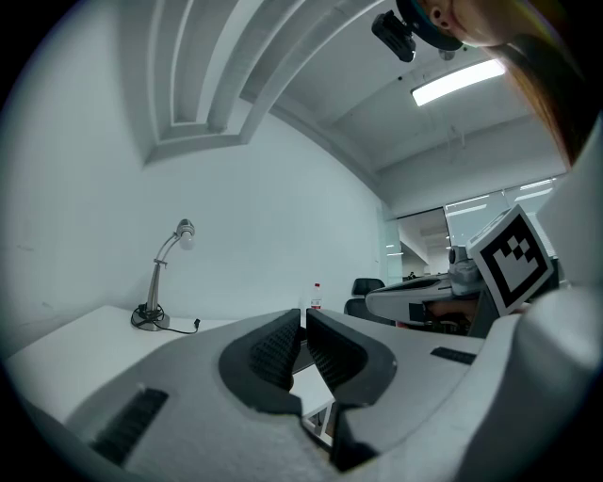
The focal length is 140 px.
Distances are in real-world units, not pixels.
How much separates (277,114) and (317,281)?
1836 mm

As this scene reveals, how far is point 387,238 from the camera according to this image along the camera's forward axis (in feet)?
6.689

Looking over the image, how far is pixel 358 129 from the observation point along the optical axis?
6.535ft

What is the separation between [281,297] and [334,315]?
818 mm

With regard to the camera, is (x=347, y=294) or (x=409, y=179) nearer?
(x=347, y=294)

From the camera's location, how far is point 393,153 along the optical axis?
2317mm

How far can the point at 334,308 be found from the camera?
1097mm

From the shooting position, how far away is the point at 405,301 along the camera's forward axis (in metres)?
0.120

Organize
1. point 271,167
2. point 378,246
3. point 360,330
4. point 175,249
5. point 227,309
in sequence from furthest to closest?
point 378,246, point 271,167, point 227,309, point 175,249, point 360,330

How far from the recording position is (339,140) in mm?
1982

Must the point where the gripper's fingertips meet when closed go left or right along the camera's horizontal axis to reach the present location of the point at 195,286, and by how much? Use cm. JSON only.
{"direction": "left", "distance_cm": 52.0}

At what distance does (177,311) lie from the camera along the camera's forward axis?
0.493m

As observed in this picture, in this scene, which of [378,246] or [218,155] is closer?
[218,155]

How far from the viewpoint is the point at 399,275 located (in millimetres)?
2074

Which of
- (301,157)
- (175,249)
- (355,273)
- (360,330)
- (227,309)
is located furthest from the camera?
(355,273)

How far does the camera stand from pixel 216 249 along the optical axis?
26.07 inches

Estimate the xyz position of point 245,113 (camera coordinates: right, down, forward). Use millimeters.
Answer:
(-468, -1040, 888)

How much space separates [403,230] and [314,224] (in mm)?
3434

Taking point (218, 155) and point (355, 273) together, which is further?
point (355, 273)

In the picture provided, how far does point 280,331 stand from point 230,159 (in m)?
1.007

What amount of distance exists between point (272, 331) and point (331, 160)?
172.8 centimetres

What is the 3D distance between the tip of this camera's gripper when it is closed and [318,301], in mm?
799

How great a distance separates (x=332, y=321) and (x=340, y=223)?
1315mm

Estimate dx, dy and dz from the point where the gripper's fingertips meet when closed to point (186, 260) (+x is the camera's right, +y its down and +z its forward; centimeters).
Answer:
(-56.3, 4.4, 45.5)

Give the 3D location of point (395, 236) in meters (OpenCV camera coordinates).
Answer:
(1.621, -0.057, 2.236)

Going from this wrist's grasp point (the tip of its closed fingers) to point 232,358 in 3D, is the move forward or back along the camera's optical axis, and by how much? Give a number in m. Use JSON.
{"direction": "back", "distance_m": 0.064}

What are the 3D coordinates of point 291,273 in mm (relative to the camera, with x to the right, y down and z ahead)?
(-72, 219, 910)
